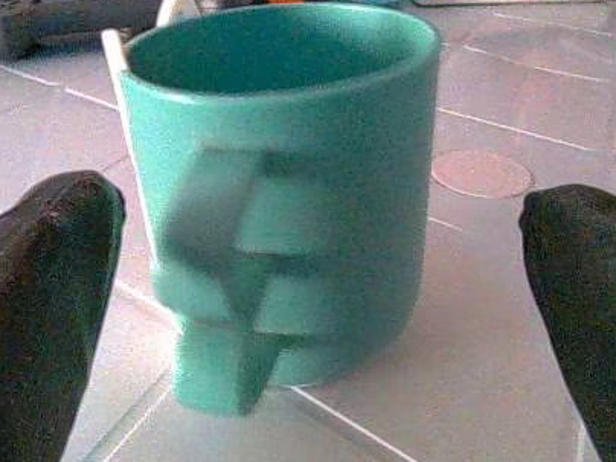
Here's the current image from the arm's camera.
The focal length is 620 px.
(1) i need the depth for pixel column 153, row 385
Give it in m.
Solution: Roughly 0.17 m
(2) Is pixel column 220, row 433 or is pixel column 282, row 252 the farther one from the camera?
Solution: Pixel column 220, row 433
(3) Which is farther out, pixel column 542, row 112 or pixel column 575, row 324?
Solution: Pixel column 542, row 112
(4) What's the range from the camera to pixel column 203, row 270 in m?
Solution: Roughly 0.10 m
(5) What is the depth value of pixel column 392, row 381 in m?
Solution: Roughly 0.17 m
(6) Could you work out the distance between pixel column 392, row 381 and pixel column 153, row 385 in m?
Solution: Roughly 0.07 m
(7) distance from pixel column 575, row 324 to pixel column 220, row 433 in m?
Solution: Roughly 0.10 m
